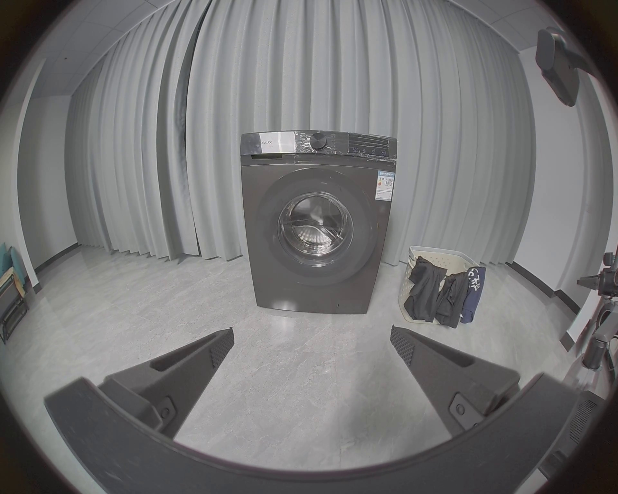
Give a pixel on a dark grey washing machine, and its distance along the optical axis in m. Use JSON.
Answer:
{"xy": [319, 223], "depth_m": 0.649}

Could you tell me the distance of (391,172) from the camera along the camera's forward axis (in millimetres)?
547

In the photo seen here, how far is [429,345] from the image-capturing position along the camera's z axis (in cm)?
6.0

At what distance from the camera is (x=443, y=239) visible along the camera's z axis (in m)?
1.249

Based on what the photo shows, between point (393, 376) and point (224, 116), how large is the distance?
1.767m

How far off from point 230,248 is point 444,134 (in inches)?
76.44

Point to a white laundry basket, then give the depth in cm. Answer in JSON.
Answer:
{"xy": [437, 253], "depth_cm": 81.7}

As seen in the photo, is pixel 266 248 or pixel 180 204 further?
pixel 180 204

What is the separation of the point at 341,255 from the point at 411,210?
2.976 ft

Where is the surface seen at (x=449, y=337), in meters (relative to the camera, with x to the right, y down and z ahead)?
(0.716, 0.466, 0.632)

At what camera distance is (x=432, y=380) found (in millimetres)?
51

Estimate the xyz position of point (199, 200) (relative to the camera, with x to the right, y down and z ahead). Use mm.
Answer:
(-846, -361, 1135)

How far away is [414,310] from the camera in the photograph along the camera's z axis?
65.4 cm

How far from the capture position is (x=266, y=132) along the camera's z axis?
52.6cm

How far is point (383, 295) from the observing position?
0.984 m

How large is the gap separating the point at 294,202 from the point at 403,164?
93.4cm

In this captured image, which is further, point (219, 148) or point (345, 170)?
point (219, 148)

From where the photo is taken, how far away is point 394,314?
2.715ft

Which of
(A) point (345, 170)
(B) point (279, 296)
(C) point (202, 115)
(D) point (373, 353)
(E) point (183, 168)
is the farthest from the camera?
(E) point (183, 168)
